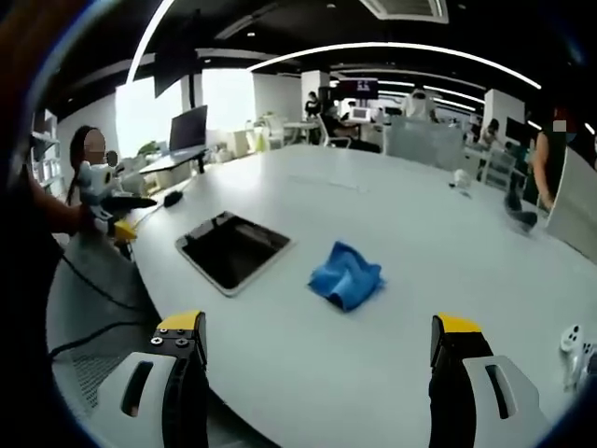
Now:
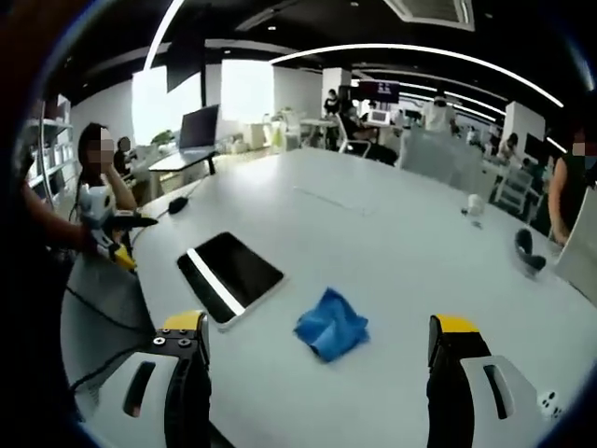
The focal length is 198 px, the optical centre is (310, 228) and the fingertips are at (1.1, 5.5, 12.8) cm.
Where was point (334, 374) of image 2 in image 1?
[353, 323]
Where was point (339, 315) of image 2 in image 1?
[353, 265]
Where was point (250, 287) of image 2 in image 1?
[256, 253]
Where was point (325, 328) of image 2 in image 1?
[340, 278]
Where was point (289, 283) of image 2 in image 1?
[297, 246]
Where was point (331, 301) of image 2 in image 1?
[342, 254]
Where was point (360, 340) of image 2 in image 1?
[377, 286]
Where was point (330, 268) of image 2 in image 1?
[334, 231]
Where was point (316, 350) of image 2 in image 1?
[336, 297]
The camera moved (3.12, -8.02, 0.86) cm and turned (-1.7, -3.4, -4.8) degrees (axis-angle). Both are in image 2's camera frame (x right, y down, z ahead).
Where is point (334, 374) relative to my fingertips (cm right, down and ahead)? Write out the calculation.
Match in image 1: (353, 323)
Lens distortion: too large to triangulate
Depth ≈ 21.6 cm
Right of the camera ≈ 3.3 cm
Down from the camera ≈ 20.2 cm
Offset = (right, down, depth) - fingertips = (3.3, 20.2, 21.6) - (1.1, 5.5, 12.8) = (2.2, 14.7, 8.8) cm
If I closed now, would that point be between the fingertips? no
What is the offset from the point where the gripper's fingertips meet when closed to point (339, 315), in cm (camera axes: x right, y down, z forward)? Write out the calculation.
Match in image 1: (353, 265)
Lens distortion: too large to triangulate
Depth ≈ 28.1 cm
Right of the camera ≈ 4.5 cm
Down from the camera ≈ 13.5 cm
Offset = (right, down, depth) - fingertips = (4.5, 13.5, 28.1) - (1.1, 5.5, 12.8) = (3.4, 8.0, 15.3) cm
If I closed now, would that point be between the fingertips? no
